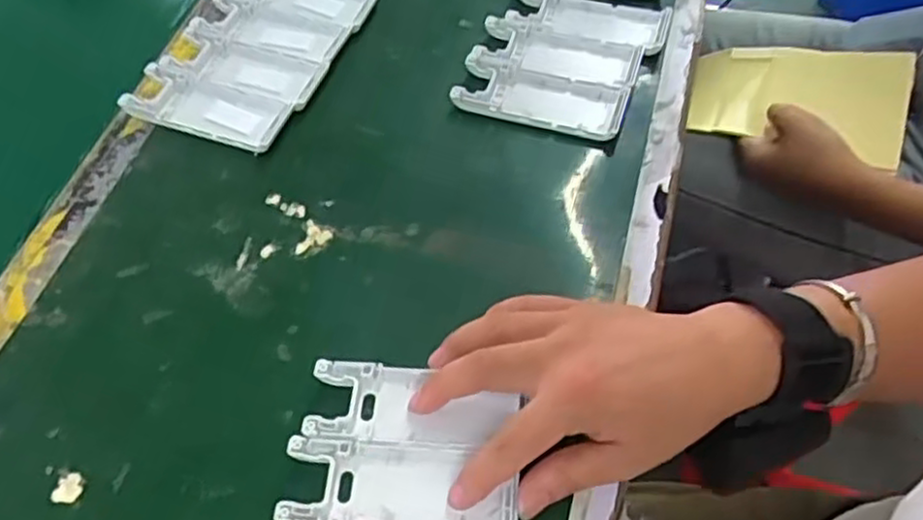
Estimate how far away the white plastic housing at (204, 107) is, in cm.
45.9
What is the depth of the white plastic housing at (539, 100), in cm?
45.8
